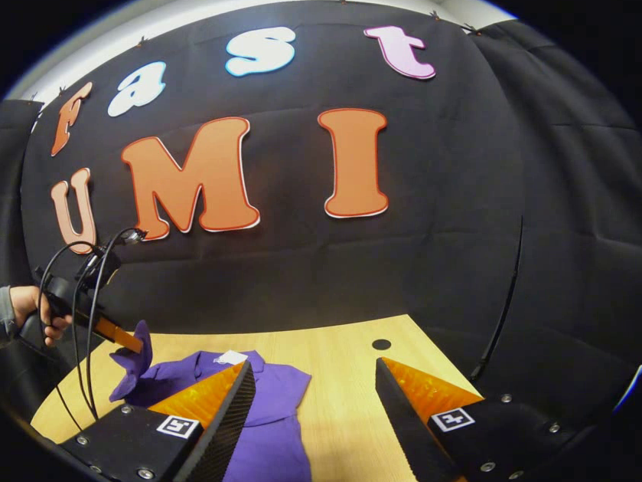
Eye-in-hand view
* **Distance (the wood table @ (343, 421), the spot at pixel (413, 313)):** 51.1 centimetres
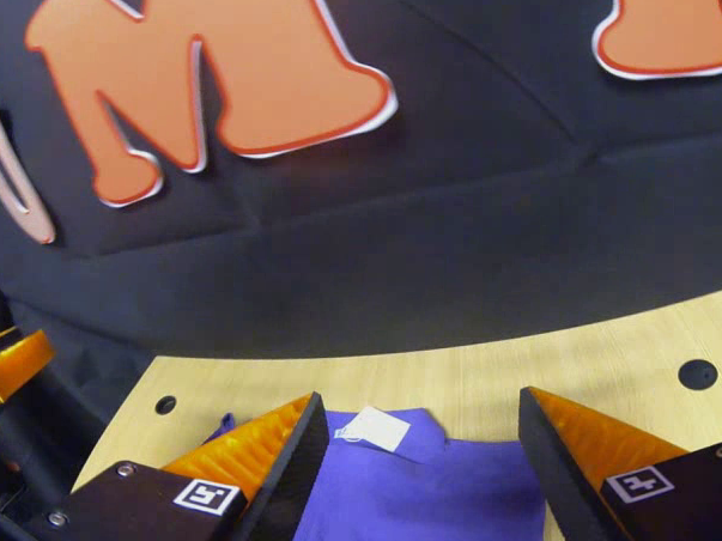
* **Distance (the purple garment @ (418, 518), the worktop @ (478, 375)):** 23.9 centimetres
